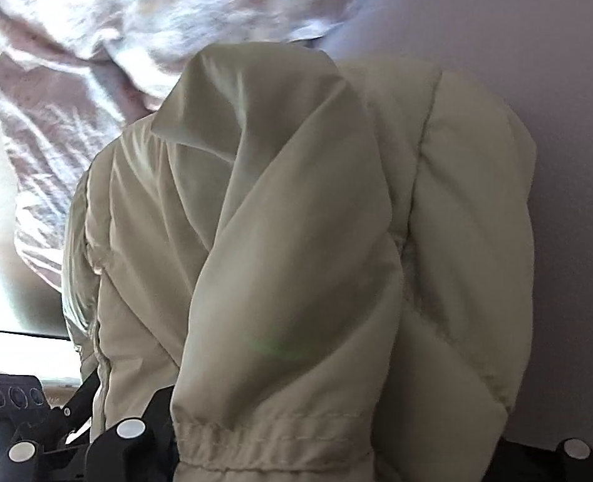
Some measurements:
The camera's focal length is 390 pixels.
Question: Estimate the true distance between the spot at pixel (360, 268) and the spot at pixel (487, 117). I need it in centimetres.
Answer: Around 5.7 cm.

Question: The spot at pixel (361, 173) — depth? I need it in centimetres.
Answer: Around 7.6 cm.

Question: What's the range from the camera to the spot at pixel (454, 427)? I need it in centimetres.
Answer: Around 6.6 cm.

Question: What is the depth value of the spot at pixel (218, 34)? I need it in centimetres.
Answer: Around 29.8 cm.

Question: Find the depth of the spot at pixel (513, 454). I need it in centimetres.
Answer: Around 6.9 cm.

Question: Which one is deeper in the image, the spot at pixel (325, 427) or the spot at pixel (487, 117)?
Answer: The spot at pixel (487, 117).

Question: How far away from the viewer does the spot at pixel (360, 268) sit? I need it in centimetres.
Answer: Around 7.2 cm.

